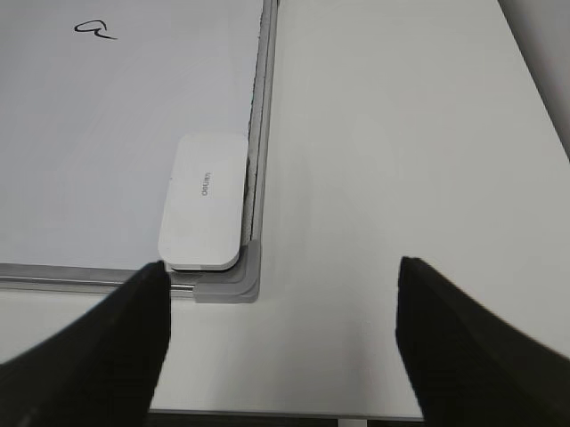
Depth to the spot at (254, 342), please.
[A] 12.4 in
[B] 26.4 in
[A]
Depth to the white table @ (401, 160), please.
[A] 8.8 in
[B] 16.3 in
[B]
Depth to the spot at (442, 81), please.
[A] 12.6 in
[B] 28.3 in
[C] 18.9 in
[C]
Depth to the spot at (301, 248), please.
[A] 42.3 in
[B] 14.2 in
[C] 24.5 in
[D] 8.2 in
[B]
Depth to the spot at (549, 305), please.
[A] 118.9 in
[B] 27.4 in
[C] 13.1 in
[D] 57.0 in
[C]
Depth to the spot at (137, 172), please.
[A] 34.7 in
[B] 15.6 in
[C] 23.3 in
[B]
